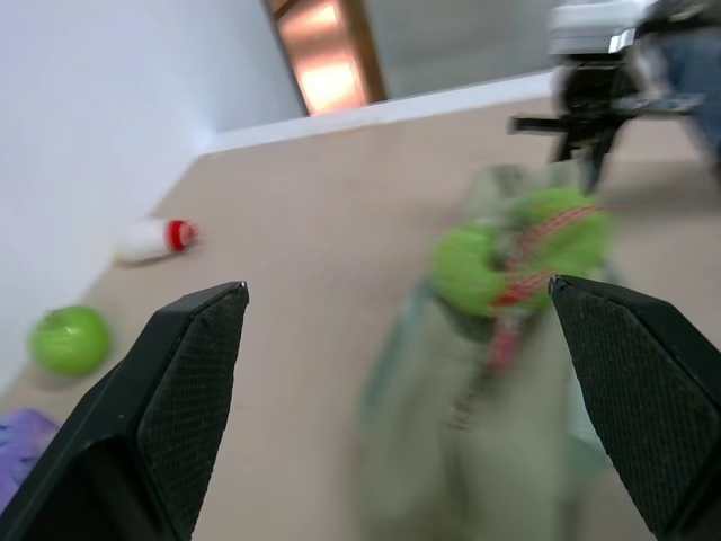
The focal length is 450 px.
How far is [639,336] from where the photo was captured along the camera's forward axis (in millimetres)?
71

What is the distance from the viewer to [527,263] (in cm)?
20.4

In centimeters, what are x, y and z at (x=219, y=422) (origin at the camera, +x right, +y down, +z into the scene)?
(-2.6, 2.8, 8.0)

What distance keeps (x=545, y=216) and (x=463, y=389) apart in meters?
0.089

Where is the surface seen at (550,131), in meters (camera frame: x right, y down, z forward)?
(0.146, -0.107, 0.349)

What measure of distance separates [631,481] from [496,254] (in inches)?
5.96

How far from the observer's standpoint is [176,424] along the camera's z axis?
2.56 inches

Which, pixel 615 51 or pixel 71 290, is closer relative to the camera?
pixel 615 51

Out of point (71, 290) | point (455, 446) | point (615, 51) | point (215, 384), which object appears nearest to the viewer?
point (215, 384)

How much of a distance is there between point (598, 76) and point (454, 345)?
0.212 m

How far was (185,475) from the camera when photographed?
0.220 feet

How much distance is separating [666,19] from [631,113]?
0.058m

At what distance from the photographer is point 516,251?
0.211 m

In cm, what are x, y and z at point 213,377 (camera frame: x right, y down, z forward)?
(-2.7, 1.9, 7.9)

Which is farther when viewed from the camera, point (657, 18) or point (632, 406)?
point (657, 18)

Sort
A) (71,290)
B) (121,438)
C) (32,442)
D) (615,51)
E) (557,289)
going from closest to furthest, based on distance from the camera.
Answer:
(121,438), (557,289), (615,51), (32,442), (71,290)

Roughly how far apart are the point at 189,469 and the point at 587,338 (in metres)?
0.075

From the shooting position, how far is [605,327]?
81 millimetres

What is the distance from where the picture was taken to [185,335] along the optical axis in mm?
71

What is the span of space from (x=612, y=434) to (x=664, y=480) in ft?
0.042

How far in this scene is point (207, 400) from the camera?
0.076 metres

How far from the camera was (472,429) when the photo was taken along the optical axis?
6.98 inches
